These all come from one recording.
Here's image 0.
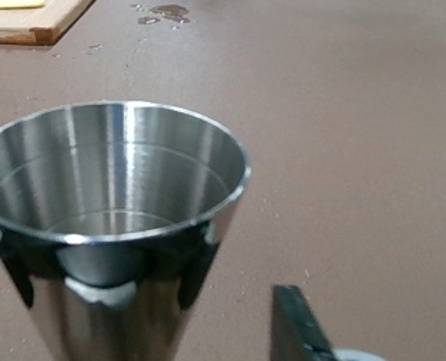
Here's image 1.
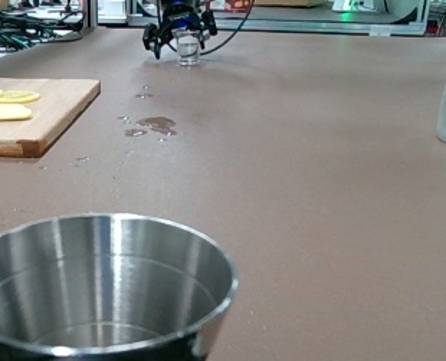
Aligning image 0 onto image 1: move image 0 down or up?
Down.

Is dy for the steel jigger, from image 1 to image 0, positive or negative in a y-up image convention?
Positive.

